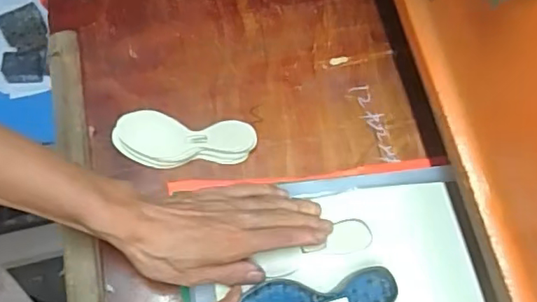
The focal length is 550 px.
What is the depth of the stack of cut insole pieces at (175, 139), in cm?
57.2
